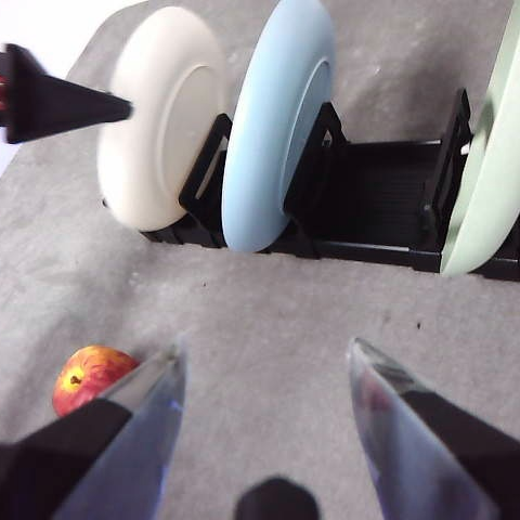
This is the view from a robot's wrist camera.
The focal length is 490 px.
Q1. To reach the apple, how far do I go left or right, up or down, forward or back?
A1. Left by 0.148 m; down by 0.163 m; forward by 0.237 m

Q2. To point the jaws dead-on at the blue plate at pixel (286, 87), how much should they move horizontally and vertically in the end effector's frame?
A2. Right by 0.011 m; up by 0.062 m

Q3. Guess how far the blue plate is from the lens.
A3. 0.299 m

